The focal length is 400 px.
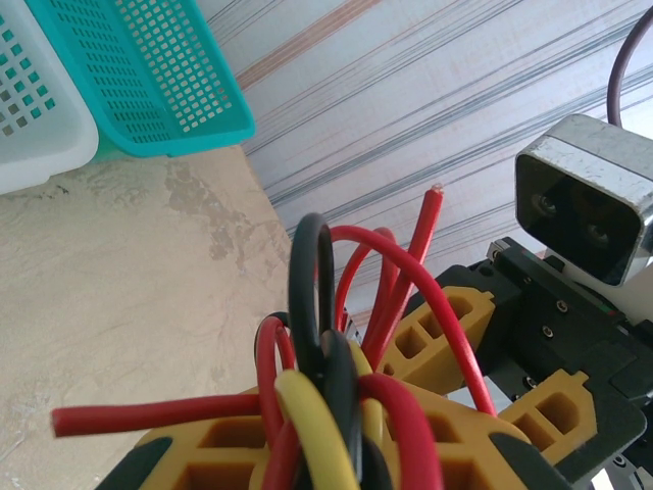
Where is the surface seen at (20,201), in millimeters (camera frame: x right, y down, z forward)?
(-260, -35, 339)

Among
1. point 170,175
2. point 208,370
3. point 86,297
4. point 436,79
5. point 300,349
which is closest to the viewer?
point 300,349

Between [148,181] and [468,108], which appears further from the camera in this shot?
[468,108]

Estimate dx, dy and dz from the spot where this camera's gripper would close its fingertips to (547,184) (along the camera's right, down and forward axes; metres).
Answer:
(0.072, -0.053, 0.035)

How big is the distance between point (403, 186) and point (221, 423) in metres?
0.687

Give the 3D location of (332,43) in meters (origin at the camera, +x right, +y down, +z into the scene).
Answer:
(0.017, -0.339, 0.674)

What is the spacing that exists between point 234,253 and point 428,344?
45.8 cm

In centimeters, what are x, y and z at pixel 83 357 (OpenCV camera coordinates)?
(-20.5, 9.9, 33.8)

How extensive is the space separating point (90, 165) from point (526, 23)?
63.1 cm

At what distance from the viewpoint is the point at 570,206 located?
12.6 centimetres

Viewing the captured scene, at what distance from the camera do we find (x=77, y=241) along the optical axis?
371mm

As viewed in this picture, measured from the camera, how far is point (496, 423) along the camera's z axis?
0.066 metres

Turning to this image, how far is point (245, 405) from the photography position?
0.073 metres

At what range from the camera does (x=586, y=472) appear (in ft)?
0.373

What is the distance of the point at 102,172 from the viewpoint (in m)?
0.425

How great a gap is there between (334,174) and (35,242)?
50.9 cm

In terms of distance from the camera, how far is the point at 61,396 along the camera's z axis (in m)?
0.312

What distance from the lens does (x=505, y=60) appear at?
61.6cm

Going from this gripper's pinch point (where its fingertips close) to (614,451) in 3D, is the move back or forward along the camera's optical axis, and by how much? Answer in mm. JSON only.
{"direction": "forward", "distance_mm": 22}

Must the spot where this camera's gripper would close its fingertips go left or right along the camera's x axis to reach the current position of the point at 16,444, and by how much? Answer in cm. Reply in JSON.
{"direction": "left", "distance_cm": 21.6}

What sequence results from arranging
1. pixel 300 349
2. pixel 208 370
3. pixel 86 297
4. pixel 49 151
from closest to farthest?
pixel 300 349 → pixel 49 151 → pixel 86 297 → pixel 208 370

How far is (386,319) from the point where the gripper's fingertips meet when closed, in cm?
2.2

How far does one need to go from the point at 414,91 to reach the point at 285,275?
37.9cm

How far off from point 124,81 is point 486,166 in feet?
1.849

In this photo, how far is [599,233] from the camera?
124 millimetres

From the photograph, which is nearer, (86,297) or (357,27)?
(86,297)

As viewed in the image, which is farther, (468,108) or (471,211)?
(471,211)
